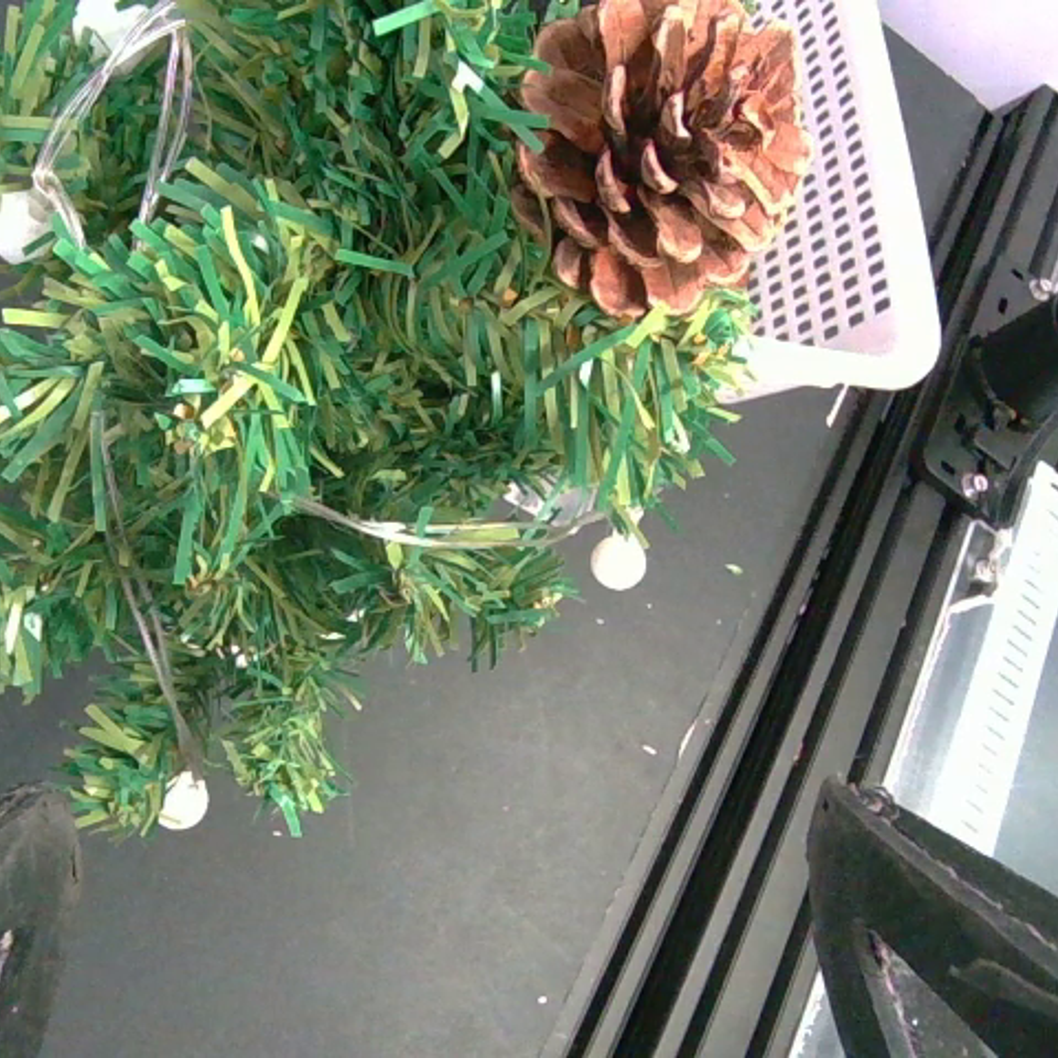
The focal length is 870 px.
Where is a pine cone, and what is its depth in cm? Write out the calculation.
Pixel: (668, 170)
Edge pixels: (519, 158), (810, 158)
Apparent size = 810 - 519 = 291 px
True size ≈ 4.1 cm
Distance = focal length × true size / apparent size = 870 × 4.1 / 291 = 12.3 cm
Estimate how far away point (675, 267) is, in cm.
12.4
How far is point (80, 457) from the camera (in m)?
0.140
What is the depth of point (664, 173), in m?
0.112
